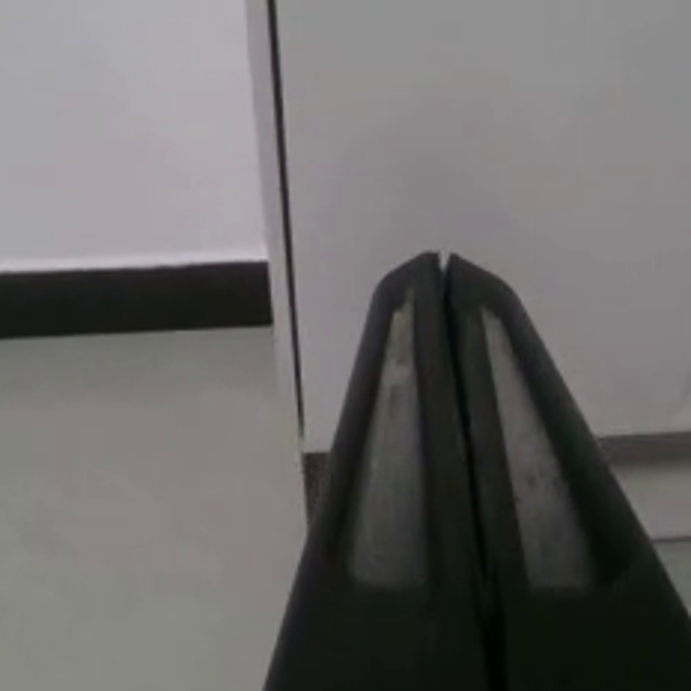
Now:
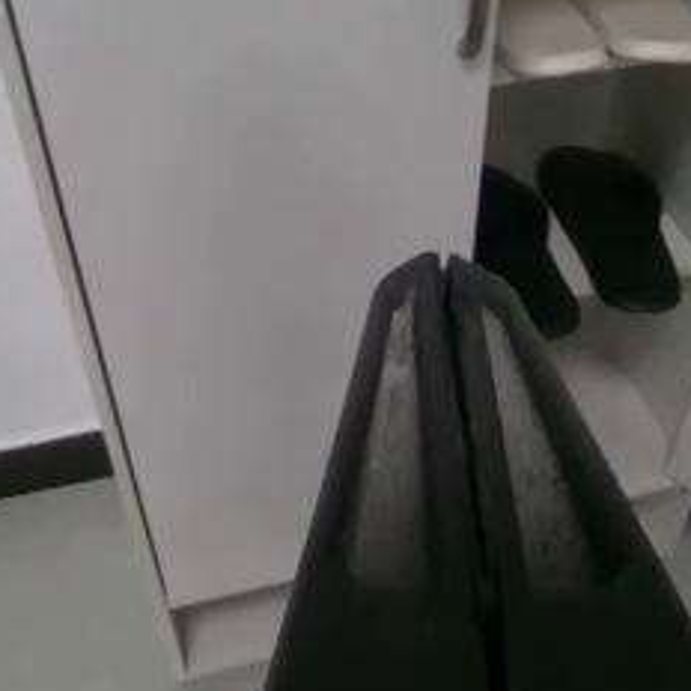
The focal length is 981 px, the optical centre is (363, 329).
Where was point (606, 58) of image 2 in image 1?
out of view
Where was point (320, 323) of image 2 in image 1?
out of view
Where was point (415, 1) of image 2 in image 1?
out of view
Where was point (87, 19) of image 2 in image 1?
out of view
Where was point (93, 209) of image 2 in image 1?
out of view
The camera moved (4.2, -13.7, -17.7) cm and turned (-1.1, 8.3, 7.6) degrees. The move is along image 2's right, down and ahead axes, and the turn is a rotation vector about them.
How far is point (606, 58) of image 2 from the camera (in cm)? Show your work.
Same point in image 1: out of view, so can't triangulate
Depth ~ 55.5 cm
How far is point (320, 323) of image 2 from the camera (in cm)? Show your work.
Same point in image 1: out of view, so can't triangulate
Depth ~ 54.8 cm
